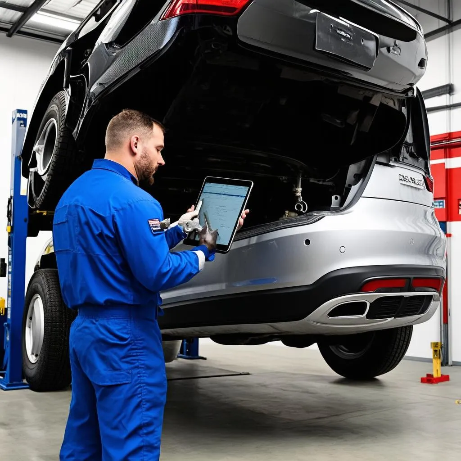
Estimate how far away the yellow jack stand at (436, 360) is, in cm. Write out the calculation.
Edges: (434, 341), (434, 384)
Actual size ≈ 39.8 cm
Size in pixels = 384 - 341 = 43 px
Focal length ≈ 570 px
Distance = focal length × actual size / size in pixels = 570 × 39.8 / 43 = 527.6 cm
